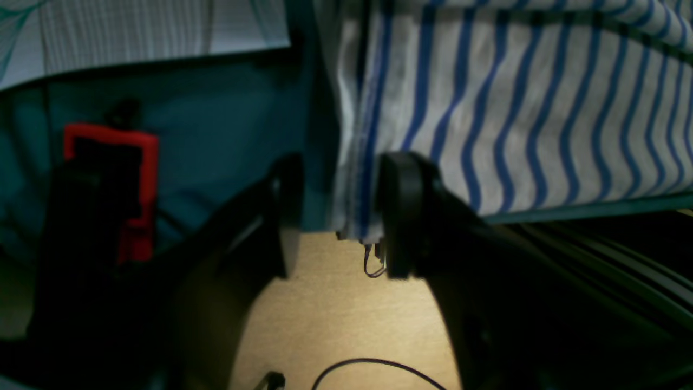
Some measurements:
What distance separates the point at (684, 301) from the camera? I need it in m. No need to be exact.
0.24 meters
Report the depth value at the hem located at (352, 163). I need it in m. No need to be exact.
0.11 meters
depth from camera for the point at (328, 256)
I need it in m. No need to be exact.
1.08 meters
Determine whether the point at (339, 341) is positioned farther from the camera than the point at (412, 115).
yep
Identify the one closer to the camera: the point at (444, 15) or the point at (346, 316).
the point at (444, 15)
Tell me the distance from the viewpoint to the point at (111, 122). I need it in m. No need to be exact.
0.12 meters
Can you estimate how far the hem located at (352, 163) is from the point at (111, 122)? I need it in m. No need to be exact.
0.10 meters
